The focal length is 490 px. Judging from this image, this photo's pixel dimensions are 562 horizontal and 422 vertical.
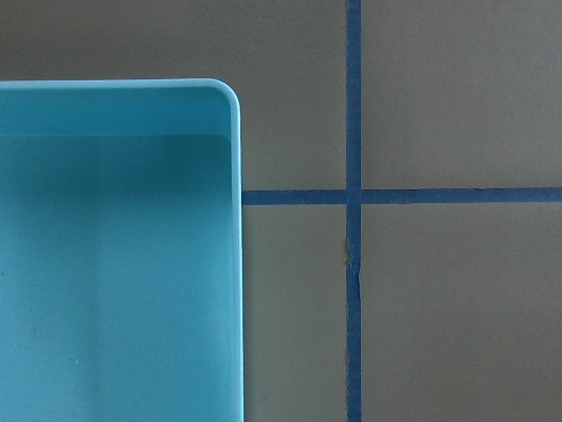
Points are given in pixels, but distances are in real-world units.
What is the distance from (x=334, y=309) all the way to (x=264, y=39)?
194mm

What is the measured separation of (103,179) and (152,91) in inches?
4.61

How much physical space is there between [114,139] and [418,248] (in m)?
0.223

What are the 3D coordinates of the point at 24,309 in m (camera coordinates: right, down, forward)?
(-0.174, 0.067, 0.338)

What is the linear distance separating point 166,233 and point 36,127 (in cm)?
10.5

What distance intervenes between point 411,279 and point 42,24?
0.308 metres

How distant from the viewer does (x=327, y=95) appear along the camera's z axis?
0.341 metres

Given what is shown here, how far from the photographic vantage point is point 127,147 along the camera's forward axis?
1.113ft

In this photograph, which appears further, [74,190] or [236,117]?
[74,190]

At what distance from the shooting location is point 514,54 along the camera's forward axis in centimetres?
34.2

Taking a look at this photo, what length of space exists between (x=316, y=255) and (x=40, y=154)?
0.200 metres

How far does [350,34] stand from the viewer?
1.120 feet

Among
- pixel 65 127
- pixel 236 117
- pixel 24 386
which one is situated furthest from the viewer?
pixel 24 386

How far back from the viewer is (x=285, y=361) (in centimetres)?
34.0

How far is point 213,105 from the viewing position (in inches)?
10.52

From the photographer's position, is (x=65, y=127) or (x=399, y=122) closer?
(x=65, y=127)

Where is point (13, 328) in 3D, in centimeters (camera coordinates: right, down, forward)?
(-18.2, 8.0, 33.8)

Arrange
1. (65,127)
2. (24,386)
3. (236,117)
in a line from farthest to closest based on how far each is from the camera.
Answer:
(24,386), (65,127), (236,117)

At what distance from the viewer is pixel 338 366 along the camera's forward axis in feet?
1.117

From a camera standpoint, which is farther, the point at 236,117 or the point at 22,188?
the point at 22,188

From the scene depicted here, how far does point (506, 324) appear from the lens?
341 millimetres

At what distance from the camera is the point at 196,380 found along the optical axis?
1.111 feet

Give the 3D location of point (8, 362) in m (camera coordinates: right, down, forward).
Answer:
(-0.186, 0.104, 0.338)
